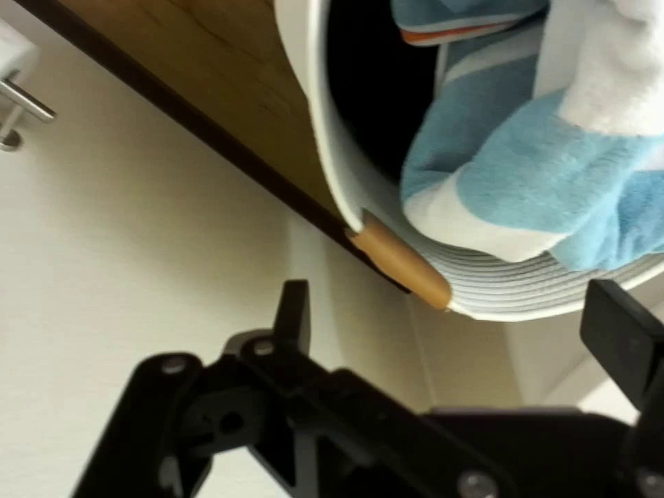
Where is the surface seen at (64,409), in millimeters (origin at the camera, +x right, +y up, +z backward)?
(-274, -165, -535)

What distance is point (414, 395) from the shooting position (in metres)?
1.14

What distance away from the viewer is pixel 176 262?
32.26 inches

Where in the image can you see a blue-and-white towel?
(530, 172)

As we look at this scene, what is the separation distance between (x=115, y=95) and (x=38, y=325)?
59.3cm

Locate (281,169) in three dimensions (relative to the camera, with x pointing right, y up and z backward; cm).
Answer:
(-12.8, 20.3, -129.8)

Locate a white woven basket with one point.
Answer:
(491,290)

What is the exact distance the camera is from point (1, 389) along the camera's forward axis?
50.3 centimetres

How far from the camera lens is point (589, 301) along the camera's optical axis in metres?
0.15

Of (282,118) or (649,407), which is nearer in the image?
(649,407)

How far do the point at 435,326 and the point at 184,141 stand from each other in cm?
74.6

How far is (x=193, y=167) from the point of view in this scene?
41.81 inches

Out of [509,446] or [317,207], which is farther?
[317,207]

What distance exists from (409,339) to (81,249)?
0.85 meters

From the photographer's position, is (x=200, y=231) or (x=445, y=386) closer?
(x=200, y=231)

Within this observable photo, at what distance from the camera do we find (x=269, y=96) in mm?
1198

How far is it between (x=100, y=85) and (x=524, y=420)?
107.7 centimetres

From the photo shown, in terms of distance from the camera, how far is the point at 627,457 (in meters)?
0.07

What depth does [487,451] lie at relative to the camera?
0.282ft
